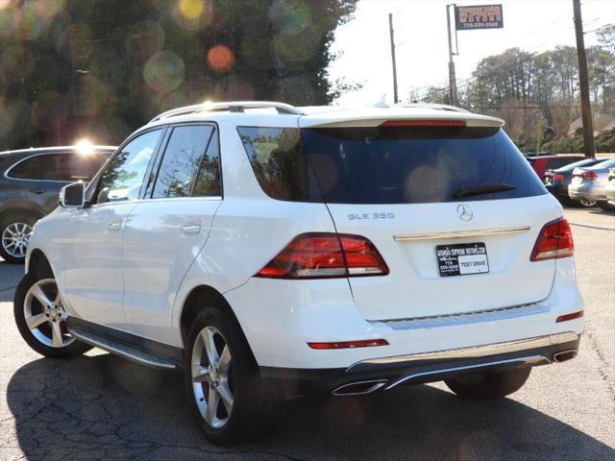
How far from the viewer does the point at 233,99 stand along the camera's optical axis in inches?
1506

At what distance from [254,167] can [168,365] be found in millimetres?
1324

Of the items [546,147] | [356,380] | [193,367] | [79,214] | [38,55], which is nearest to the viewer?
[356,380]

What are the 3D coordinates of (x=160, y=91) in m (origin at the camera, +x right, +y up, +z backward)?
(-6.03, 5.72, -34.38)

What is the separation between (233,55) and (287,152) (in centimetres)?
3448

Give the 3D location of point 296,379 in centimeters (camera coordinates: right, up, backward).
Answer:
(-5, -70, -391)

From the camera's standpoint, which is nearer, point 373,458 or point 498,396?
point 373,458

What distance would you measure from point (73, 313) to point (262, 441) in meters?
2.34

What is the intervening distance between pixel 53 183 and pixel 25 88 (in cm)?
2213

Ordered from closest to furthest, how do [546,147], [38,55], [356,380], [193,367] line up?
[356,380]
[193,367]
[38,55]
[546,147]

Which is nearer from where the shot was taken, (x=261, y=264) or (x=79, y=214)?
(x=261, y=264)

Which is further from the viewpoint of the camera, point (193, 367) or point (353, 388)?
point (193, 367)

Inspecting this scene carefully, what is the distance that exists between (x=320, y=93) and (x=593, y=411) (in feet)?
115

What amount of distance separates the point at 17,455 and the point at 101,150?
9644 mm

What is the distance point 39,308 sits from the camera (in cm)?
680

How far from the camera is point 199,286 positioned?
450 centimetres

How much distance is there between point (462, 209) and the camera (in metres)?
4.17

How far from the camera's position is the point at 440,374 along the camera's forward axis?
4.00 m

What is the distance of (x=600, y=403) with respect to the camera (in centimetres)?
507

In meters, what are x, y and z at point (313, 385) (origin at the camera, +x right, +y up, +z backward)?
(0.03, -0.72, -3.88)

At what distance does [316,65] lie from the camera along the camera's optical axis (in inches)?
1549

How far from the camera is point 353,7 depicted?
40625 millimetres

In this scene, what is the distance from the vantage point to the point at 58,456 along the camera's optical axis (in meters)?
4.39
